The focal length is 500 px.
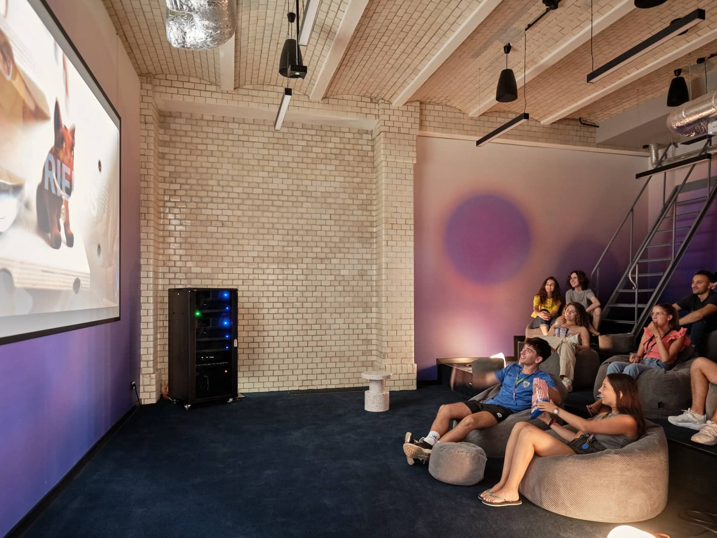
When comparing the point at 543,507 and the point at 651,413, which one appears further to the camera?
the point at 651,413

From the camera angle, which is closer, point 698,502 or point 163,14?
point 698,502

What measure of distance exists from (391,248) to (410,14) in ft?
10.0

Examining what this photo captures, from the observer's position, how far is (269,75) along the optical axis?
6.50 m

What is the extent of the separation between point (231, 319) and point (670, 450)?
480 centimetres

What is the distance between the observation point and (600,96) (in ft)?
21.9

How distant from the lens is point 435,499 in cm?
330

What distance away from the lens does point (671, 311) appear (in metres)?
4.76

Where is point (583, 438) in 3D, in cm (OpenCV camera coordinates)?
(147, 111, 321)

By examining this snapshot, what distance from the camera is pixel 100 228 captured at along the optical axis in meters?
4.36

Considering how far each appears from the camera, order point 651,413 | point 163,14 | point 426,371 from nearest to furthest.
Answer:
point 651,413 → point 163,14 → point 426,371

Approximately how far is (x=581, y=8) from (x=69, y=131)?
4.56 m

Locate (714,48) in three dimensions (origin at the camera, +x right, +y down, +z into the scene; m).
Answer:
(4.11, -2.54, 5.79)

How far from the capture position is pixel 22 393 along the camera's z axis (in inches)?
115

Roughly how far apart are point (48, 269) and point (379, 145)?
5.04m

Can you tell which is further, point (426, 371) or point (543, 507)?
point (426, 371)

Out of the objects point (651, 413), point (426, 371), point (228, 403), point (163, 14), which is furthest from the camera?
point (426, 371)

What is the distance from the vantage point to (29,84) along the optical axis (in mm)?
2917

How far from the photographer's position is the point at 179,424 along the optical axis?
17.4 feet

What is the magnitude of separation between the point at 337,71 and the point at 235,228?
97.1 inches

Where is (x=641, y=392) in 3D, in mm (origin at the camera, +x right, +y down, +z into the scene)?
(2473, 1075, 4291)

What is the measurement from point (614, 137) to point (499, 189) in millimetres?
2001

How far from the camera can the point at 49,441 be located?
3322 millimetres
